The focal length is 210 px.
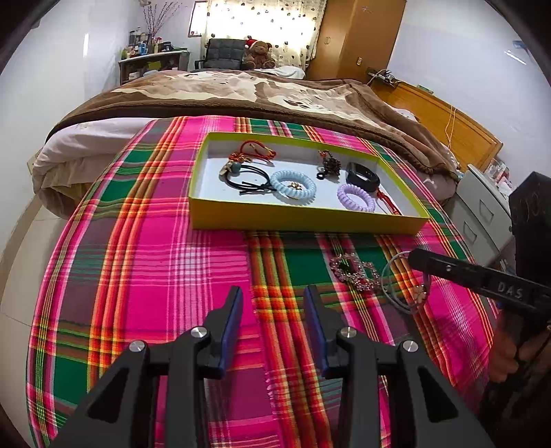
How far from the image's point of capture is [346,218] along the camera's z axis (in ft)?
0.628

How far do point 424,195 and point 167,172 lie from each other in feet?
1.441

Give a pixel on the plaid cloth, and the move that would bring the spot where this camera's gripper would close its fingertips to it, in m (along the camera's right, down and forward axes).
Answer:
(155, 262), offset (-0.092, -0.015, 0.019)

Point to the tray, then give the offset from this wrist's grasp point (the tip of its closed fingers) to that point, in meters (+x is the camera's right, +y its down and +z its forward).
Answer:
(303, 221), offset (0.028, -0.049, 0.057)

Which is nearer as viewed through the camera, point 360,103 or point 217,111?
point 217,111

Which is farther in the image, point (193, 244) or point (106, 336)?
point (193, 244)

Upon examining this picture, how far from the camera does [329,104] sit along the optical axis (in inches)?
39.88

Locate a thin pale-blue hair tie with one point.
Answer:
(396, 286)

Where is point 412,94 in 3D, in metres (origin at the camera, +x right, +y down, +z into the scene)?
(1.153, -1.170, 1.152)

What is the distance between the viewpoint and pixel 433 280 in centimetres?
19.4

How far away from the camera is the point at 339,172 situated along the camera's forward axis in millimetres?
281

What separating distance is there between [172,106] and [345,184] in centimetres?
49.4

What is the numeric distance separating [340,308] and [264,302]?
2.36 inches

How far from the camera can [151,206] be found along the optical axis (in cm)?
18.6

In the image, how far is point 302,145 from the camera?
0.285 meters

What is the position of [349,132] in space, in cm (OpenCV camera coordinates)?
(23.1, -31.4, 54.8)

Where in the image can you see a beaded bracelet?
[355,272]

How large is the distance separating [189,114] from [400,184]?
20.11 inches

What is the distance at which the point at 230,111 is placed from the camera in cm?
47.6

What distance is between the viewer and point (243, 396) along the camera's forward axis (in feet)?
0.333

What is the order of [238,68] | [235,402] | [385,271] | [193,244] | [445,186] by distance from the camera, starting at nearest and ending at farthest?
[235,402] → [193,244] → [385,271] → [445,186] → [238,68]
